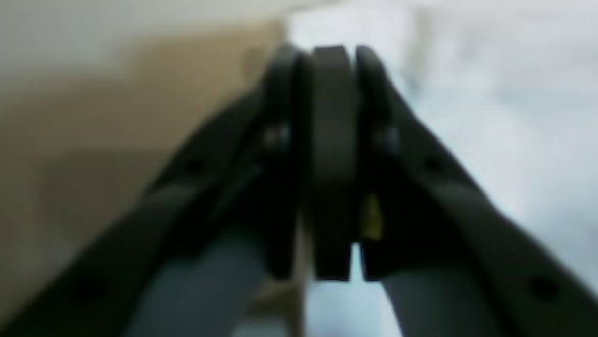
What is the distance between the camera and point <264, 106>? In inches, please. About 4.0 in.
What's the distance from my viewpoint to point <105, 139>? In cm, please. About 17.5 cm.
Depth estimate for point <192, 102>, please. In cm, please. About 16.7 cm.
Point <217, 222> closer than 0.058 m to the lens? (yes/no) No.
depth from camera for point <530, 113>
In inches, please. About 5.8 in.
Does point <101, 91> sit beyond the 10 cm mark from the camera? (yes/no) Yes.
